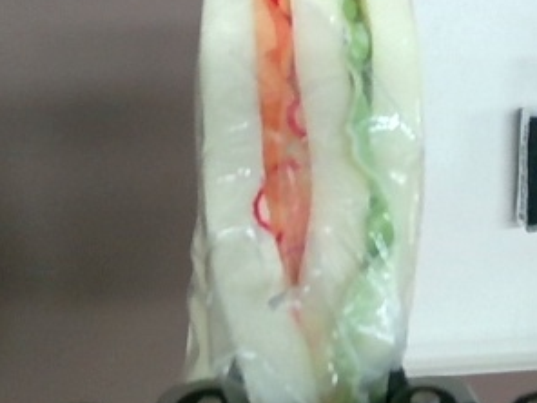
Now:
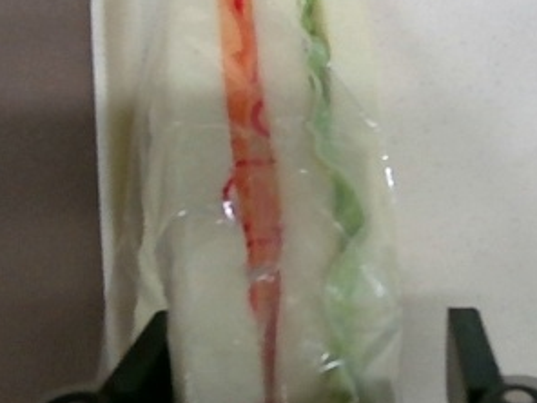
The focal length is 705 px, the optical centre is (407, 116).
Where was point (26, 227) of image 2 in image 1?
hidden
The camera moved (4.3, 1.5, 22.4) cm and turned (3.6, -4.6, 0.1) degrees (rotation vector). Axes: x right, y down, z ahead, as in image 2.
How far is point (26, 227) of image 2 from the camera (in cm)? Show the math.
Match in image 1: hidden, so can't triangulate
Depth ≈ 20.4 cm
